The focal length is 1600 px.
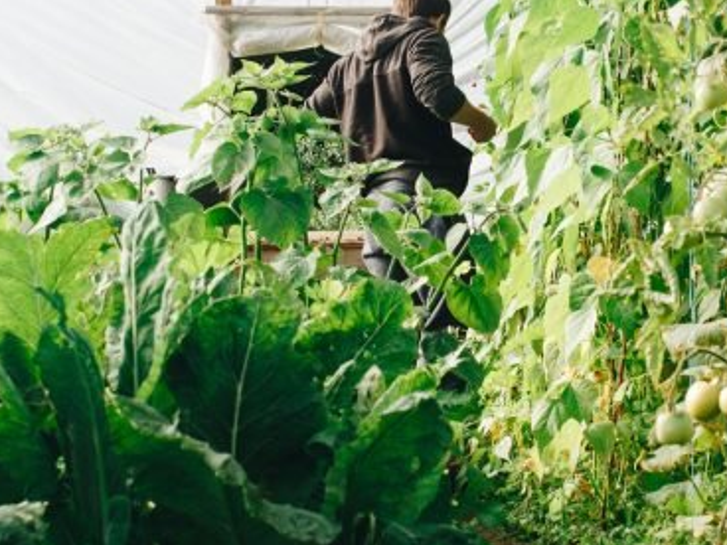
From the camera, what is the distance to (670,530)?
11.3 ft

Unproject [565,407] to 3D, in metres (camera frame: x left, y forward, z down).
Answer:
(-0.42, 3.30, 0.28)

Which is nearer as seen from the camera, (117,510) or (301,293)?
(117,510)

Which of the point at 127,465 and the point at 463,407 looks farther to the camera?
the point at 463,407

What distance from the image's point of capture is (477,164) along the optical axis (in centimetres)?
1070

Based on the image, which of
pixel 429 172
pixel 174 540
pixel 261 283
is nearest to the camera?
pixel 174 540

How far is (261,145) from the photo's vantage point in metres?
2.95

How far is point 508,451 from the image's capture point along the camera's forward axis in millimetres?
4211

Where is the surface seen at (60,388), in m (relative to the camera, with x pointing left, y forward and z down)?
(0.40, 2.14, 0.15)

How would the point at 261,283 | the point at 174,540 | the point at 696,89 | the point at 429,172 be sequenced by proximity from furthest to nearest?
the point at 429,172 → the point at 261,283 → the point at 174,540 → the point at 696,89

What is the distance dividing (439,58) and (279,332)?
3.41 metres

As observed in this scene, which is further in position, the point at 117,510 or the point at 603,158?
the point at 603,158

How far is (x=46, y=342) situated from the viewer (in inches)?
84.1

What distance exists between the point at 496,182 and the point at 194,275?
1418 millimetres

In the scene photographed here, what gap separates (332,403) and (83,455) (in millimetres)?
475

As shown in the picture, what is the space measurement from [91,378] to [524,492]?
94.3 inches

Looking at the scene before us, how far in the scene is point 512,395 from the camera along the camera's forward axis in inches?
187

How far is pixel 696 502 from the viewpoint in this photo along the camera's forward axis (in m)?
3.02

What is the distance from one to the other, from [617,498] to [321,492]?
5.77 ft

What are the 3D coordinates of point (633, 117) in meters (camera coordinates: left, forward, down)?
(-0.43, 2.54, -0.25)

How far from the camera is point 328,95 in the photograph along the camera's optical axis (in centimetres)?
601

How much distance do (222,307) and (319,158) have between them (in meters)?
2.41

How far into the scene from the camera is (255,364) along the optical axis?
2223mm
